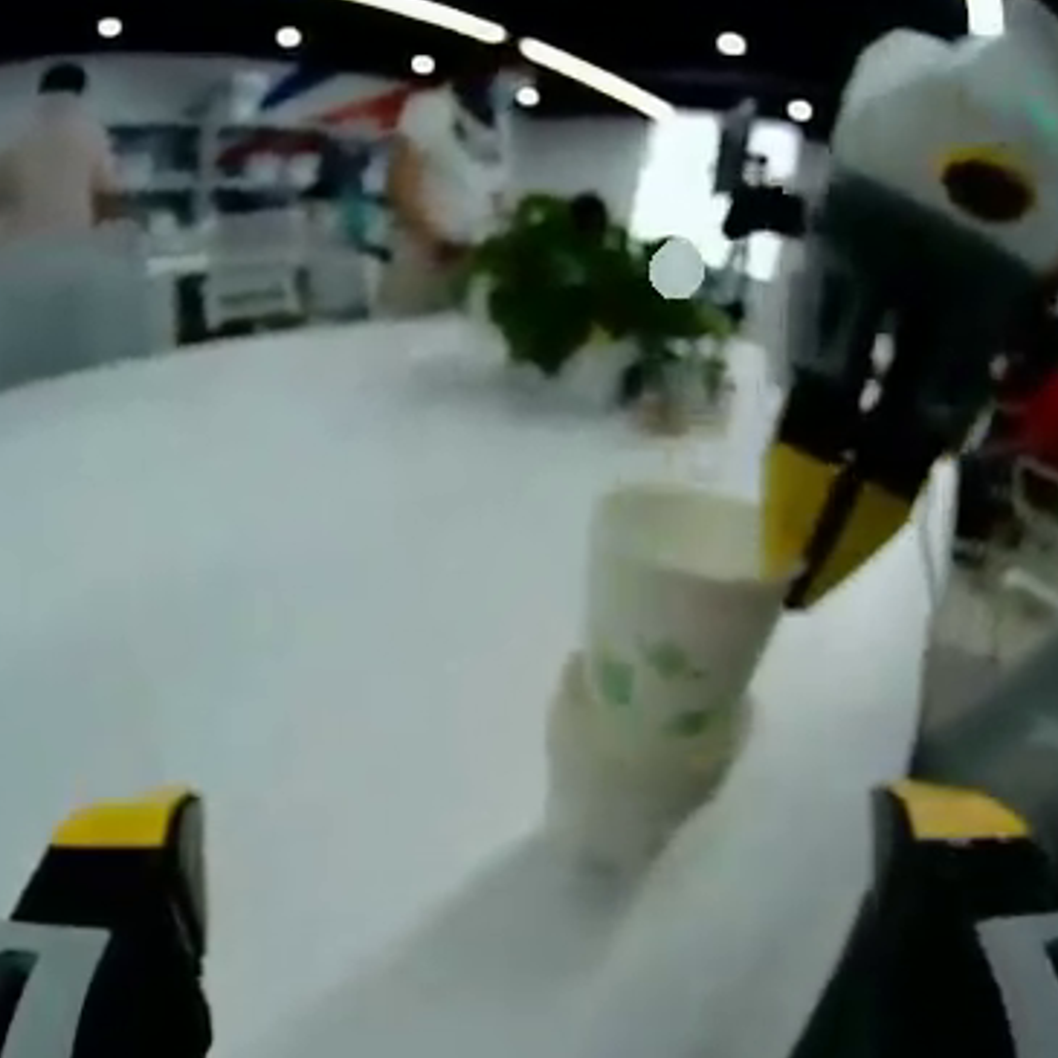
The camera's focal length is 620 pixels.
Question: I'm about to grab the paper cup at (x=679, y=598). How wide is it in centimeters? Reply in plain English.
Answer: It measures about 5.6 centimetres.

